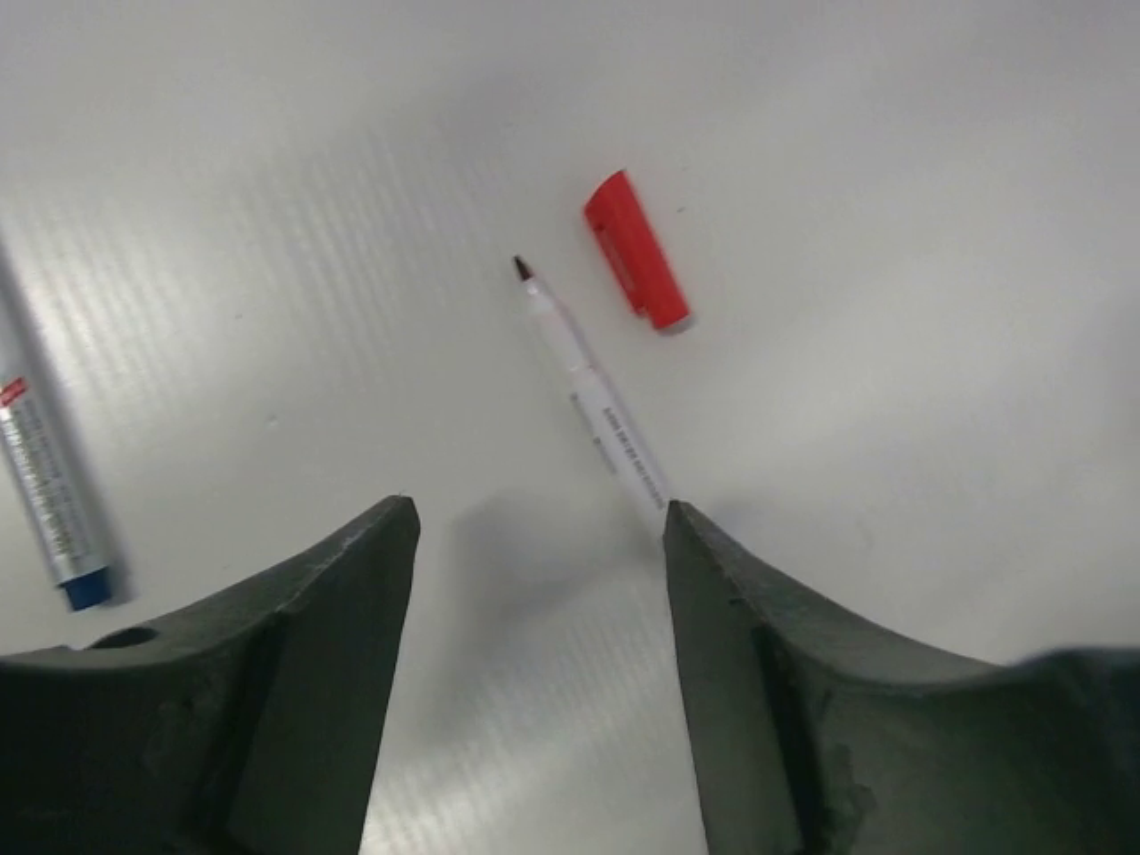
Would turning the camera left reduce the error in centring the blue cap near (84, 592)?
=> yes
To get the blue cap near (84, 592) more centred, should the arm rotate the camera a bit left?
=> yes
